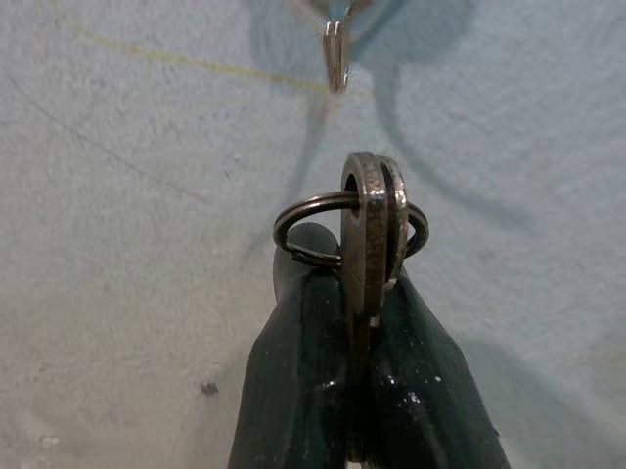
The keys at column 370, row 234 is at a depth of 6.2 cm.
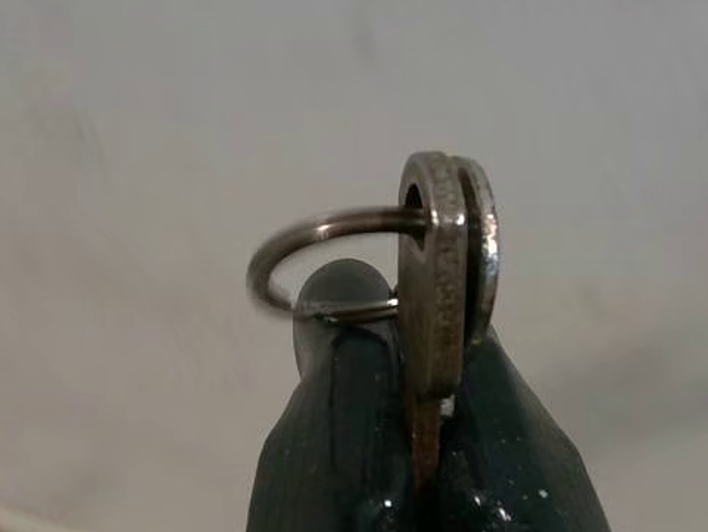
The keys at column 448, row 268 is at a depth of 6.1 cm.
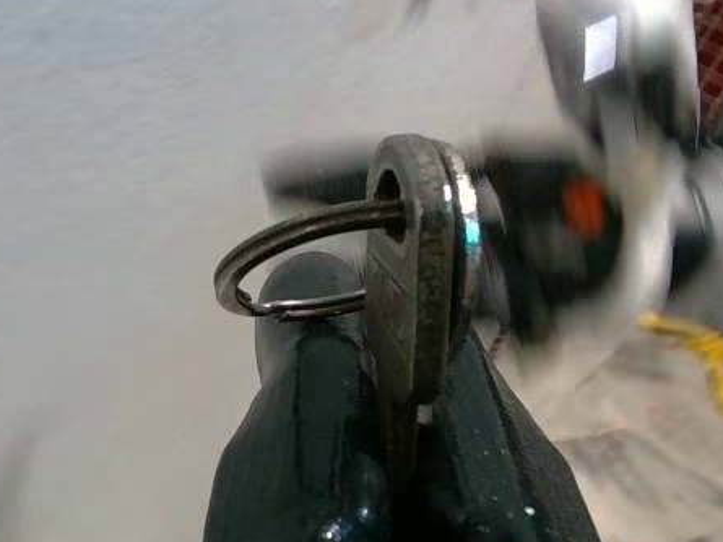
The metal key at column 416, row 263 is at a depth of 6.1 cm.
